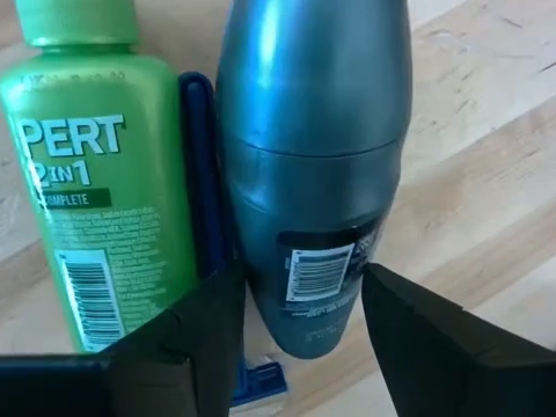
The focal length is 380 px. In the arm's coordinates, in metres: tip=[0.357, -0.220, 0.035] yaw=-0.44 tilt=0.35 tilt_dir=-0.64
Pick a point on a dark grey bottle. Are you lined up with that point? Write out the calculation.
Dark grey bottle: at (309, 174)
Where the gripper would land: (304, 277)
Offset right in the picture ≈ -0.006 m
Offset up in the picture ≈ 0.036 m
Picture right, in the arm's axes = (cos(yaw), sin(yaw)) = (cos(-0.44), sin(-0.44)) = (0.905, -0.426)
Picture up, in the arm's axes = (-sin(yaw), cos(yaw)) = (0.426, 0.905)
Move = offset right × picture right + offset up × picture up = -0.006 × (0.905, -0.426) + 0.036 × (0.426, 0.905) = (0.010, 0.035) m
Goal = tip + move = (0.357, -0.220) + (0.010, 0.035) = (0.367, -0.185) m
Distance to move = √(0.010² + 0.035²) = 0.036 m
Lined up (within 0.02 m)? 0.036 ≥ 0.02, so no
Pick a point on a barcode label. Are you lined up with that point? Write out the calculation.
Barcode label: at (315, 272)
Where the gripper would land: (304, 277)
Offset right in the picture ≈ -0.002 m
Offset up in the picture ≈ 0.008 m
Picture right, in the arm's axes = (cos(yaw), sin(yaw)) = (cos(-0.44), sin(-0.44)) = (0.905, -0.426)
Picture up, in the arm's axes = (-sin(yaw), cos(yaw)) = (0.426, 0.905)
Move = offset right × picture right + offset up × picture up = -0.002 × (0.905, -0.426) + 0.008 × (0.426, 0.905) = (0.002, 0.008) m
Goal = tip + move = (0.357, -0.220) + (0.002, 0.008) = (0.359, -0.212) m
Distance to move = √(0.002² + 0.008²) = 0.008 m
Lined up (within 0.02 m)? 0.008 < 0.02, so yes
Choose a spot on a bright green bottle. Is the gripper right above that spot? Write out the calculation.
Bright green bottle: at (94, 174)
Where the gripper would land: (304, 277)
Offset right in the picture ≈ -0.049 m
Offset up in the picture ≈ 0.037 m
Picture right, in the arm's axes = (cos(yaw), sin(yaw)) = (cos(-0.44), sin(-0.44)) = (0.905, -0.426)
Picture up, in the arm's axes = (-sin(yaw), cos(yaw)) = (0.426, 0.905)
Move = offset right × picture right + offset up × picture up = -0.049 × (0.905, -0.426) + 0.037 × (0.426, 0.905) = (-0.029, 0.054) m
Goal = tip + move = (0.357, -0.220) + (-0.029, 0.054) = (0.328, -0.166) m
Distance to move = √((-0.029)² + 0.054²) = 0.061 m
Lined up (within 0.02 m)? 0.061 ≥ 0.02, so no
